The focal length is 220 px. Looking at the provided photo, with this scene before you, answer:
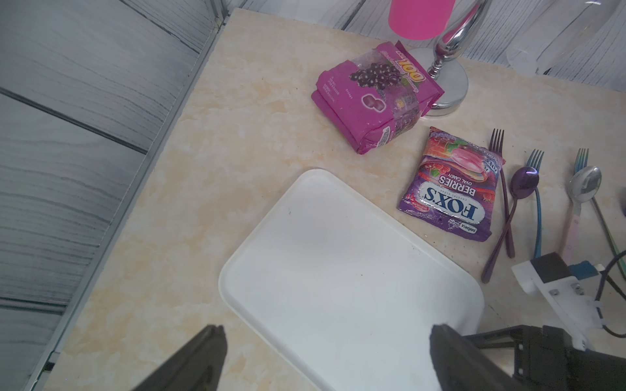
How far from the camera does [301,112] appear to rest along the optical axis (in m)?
0.38

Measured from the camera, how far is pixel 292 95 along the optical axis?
15.34 inches

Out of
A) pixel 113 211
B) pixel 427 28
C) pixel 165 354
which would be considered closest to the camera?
pixel 165 354

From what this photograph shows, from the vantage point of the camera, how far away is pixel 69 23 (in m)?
0.27

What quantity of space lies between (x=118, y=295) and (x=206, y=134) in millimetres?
234

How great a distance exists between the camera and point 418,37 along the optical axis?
30.7 cm

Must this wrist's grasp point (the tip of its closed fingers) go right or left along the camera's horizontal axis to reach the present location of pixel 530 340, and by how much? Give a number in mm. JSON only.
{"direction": "right", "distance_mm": 193}

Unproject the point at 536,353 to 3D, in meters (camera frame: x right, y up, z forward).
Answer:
(0.191, -0.124, 0.190)

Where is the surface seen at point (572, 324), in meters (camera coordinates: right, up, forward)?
(0.224, -0.100, 0.191)

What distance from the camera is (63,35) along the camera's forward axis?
0.26 m

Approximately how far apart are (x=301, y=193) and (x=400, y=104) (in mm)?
190

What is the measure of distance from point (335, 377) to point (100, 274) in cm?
31.6

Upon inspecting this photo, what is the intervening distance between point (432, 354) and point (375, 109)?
0.29 metres

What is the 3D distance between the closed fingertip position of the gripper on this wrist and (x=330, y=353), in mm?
205

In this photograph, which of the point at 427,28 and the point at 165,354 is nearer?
the point at 165,354

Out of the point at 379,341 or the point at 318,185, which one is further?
the point at 318,185

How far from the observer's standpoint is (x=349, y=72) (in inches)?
13.02

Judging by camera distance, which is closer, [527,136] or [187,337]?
[187,337]

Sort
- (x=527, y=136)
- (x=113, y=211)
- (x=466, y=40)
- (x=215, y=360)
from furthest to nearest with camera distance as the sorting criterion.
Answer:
1. (x=527, y=136)
2. (x=113, y=211)
3. (x=466, y=40)
4. (x=215, y=360)

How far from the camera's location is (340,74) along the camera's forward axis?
0.33m

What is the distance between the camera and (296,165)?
0.34 m

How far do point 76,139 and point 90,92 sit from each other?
0.06 metres

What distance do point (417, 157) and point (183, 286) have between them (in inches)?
15.11

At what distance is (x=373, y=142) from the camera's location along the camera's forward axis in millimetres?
328

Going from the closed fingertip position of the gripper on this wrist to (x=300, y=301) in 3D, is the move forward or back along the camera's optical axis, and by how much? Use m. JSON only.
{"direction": "forward", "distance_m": 0.183}

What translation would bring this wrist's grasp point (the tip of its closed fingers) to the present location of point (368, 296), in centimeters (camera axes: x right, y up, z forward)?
(6.6, -6.4, 19.1)

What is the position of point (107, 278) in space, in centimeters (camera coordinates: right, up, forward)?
(-26.2, -8.8, 27.1)
